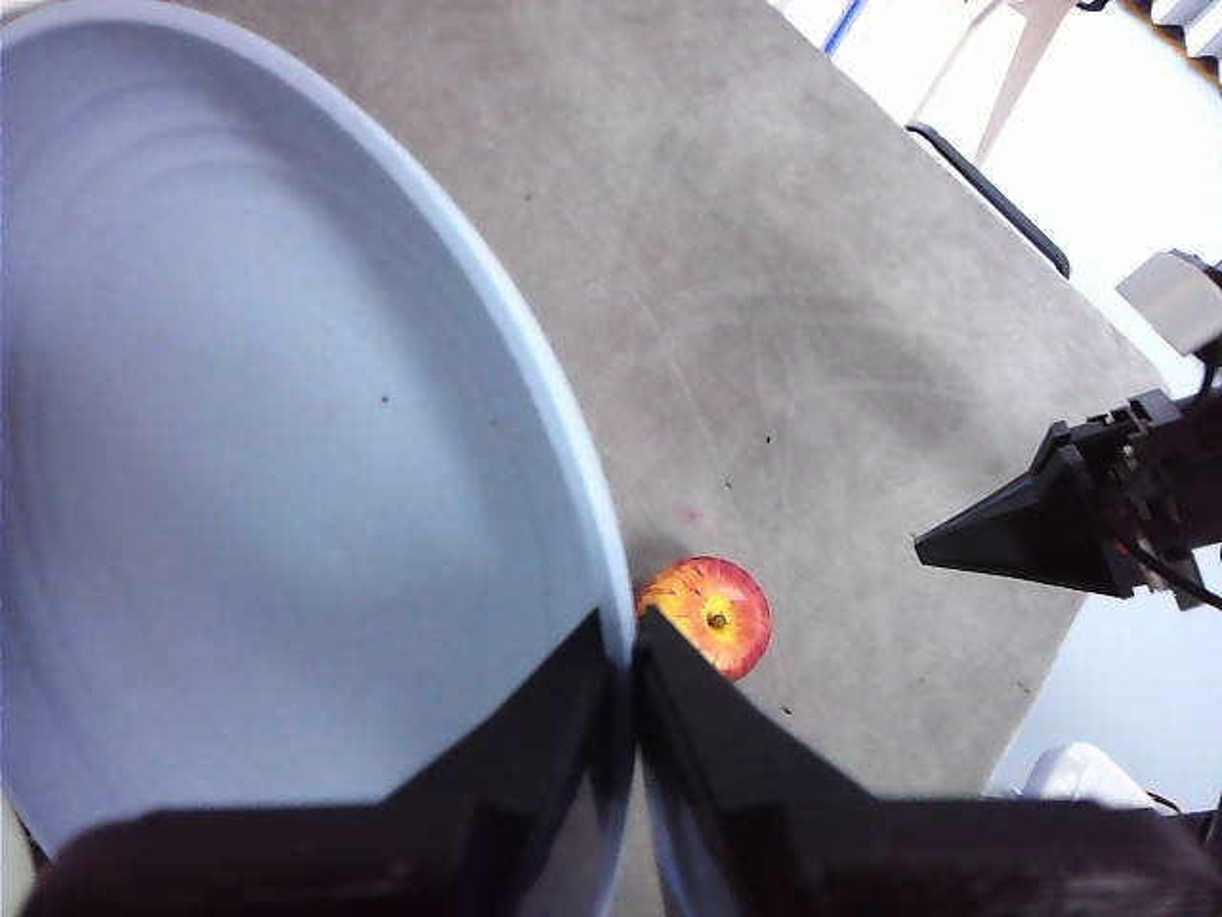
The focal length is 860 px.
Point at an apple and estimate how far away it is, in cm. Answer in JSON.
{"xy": [707, 597], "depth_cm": 46.9}
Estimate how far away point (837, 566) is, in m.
0.59
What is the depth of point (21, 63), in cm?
14.5
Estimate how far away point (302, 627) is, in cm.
17.6
